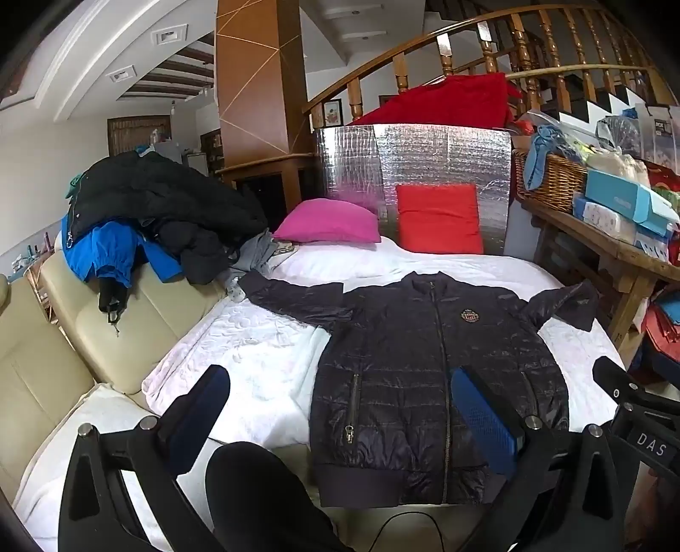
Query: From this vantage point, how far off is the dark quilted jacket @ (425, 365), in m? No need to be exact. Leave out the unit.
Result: 0.48
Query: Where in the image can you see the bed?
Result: (255, 340)
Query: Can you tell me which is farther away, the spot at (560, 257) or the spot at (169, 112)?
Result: spot at (169, 112)
